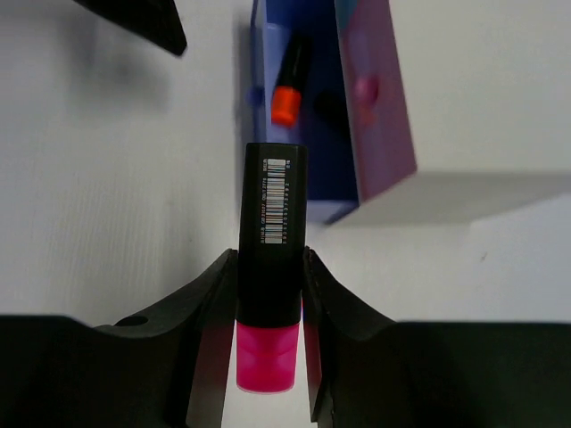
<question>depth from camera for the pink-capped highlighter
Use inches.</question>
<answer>5.2 inches.</answer>
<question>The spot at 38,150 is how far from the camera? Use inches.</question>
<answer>12.0 inches.</answer>
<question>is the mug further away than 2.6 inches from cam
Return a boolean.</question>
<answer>Mug not found.</answer>
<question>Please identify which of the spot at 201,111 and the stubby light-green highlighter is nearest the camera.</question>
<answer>Not in the image.</answer>
